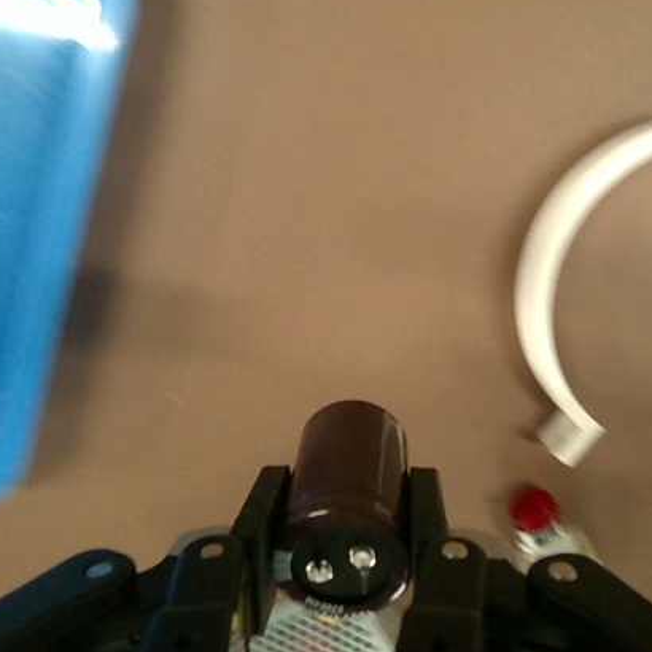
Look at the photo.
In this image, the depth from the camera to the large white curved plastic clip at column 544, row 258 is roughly 27 cm.
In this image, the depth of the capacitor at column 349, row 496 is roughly 13 cm.
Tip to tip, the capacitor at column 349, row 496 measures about 5 cm.
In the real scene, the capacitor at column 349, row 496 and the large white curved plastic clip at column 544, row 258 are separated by 17 cm, point to point.
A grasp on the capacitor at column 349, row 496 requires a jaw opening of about 3 cm.
